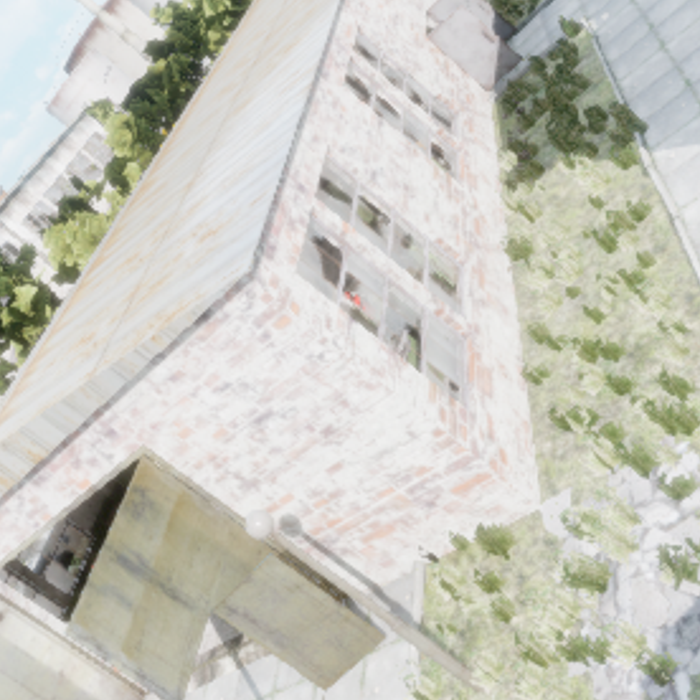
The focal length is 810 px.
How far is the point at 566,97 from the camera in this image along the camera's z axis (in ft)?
58.3

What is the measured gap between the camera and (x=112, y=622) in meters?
10.3

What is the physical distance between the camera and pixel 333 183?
21.2 meters

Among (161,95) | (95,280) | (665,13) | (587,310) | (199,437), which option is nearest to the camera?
(199,437)

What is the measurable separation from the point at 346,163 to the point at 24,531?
818cm

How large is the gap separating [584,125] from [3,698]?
15122 mm

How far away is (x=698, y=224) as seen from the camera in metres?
12.5

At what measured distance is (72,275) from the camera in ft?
113

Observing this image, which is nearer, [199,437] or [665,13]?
[199,437]

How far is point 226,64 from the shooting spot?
2339 cm

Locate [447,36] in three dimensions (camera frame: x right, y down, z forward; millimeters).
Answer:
(2423, -8118, 20924)

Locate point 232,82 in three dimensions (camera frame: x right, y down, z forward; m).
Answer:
(-3.04, -6.94, 20.12)

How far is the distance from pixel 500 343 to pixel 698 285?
9.37 ft

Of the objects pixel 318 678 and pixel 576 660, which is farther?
pixel 318 678

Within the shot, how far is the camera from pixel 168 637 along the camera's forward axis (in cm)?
1080

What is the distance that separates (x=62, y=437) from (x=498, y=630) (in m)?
6.12

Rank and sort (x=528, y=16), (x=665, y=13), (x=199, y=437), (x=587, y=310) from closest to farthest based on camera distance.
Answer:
(x=199, y=437), (x=587, y=310), (x=665, y=13), (x=528, y=16)

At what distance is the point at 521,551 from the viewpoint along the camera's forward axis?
11304mm

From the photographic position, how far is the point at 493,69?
21424 millimetres

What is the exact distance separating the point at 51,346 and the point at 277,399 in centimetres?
515

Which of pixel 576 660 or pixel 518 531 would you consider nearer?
pixel 576 660

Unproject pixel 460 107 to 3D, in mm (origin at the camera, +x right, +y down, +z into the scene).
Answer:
(2470, -5748, 19347)

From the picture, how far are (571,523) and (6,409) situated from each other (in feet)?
27.6
